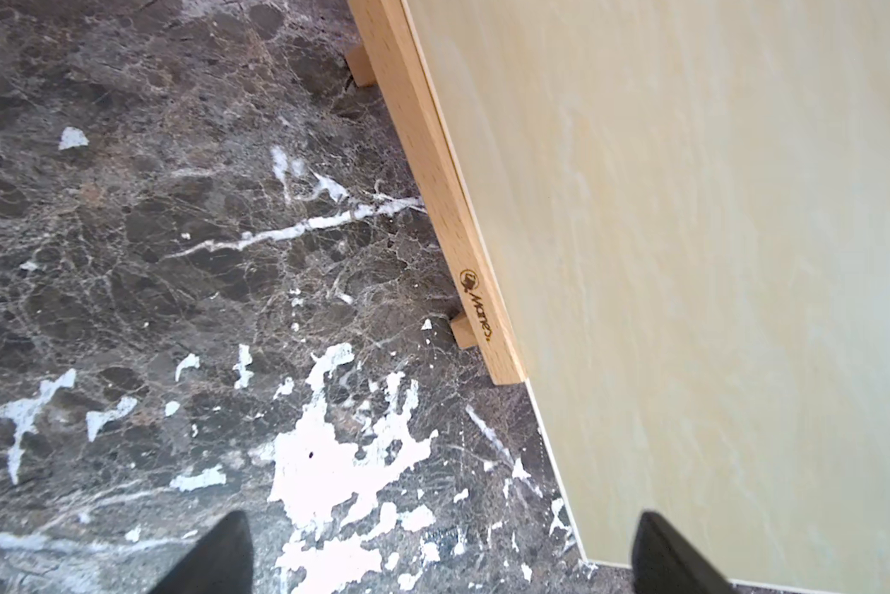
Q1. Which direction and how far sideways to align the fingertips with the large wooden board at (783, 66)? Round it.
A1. right 4 inches

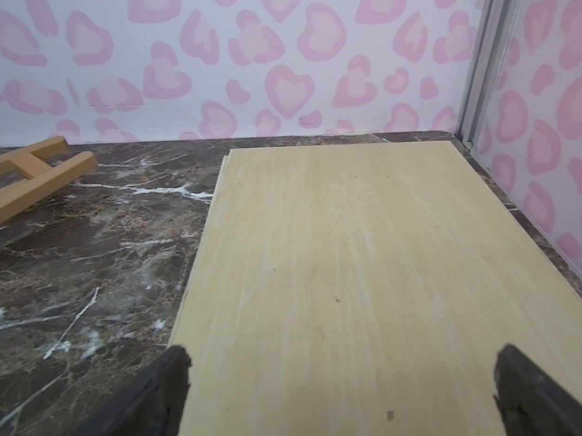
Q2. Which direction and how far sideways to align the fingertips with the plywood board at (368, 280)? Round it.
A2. right 1 inch

